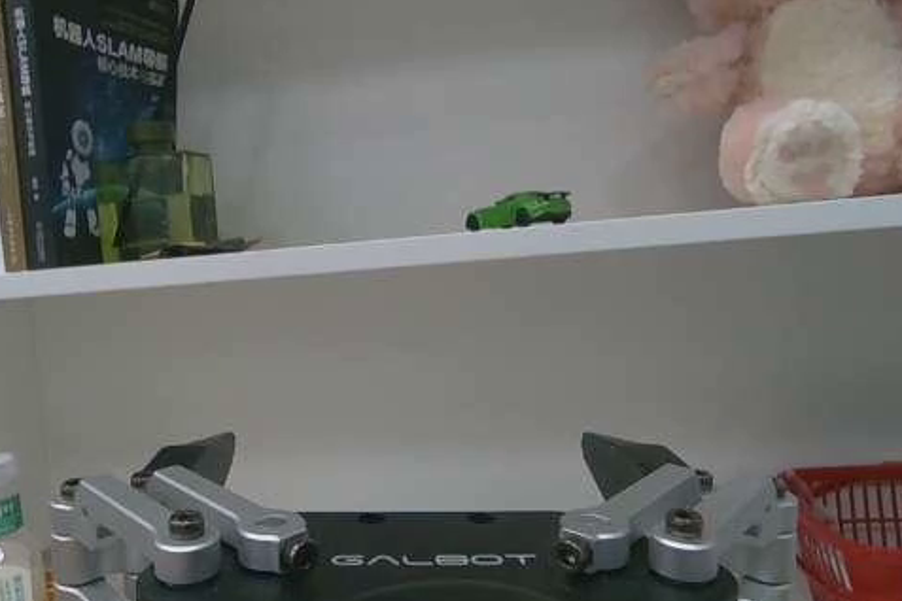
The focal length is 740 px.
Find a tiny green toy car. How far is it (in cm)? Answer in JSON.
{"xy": [519, 210], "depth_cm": 50.1}
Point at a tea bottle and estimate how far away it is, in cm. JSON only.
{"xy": [0, 588], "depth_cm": 55.0}
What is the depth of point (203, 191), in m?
0.631
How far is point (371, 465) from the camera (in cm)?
72.7
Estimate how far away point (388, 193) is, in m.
0.709
